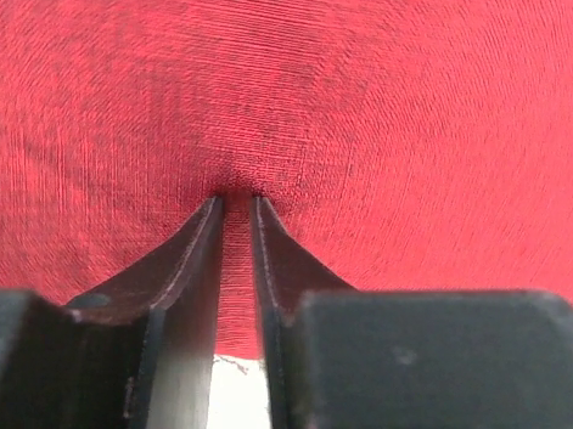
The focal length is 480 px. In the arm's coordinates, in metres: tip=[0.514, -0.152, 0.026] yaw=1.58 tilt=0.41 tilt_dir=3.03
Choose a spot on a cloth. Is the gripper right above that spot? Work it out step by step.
Cloth: at (380, 39)
Spot straight below the gripper: (232, 203)
Offset right in the image: about 0.041 m
Offset up in the image: about 0.052 m
Image right, in the arm's axes = (cos(yaw), sin(yaw)) = (cos(1.58), sin(1.58)) = (-0.009, 1.000)
Image up, in the arm's axes = (-sin(yaw), cos(yaw)) = (-1.000, -0.009)
Move = offset right * image right + offset up * image up = 0.041 * (-0.009, 1.000) + 0.052 * (-1.000, -0.009) = (-0.052, 0.041) m
Target = tip + move = (0.514, -0.152) + (-0.052, 0.041) = (0.462, -0.111) m
Distance to move = sqrt((-0.052)^2 + 0.041^2) = 0.066 m
Lined up (within 0.02 m)? 0.066 >= 0.02, so no
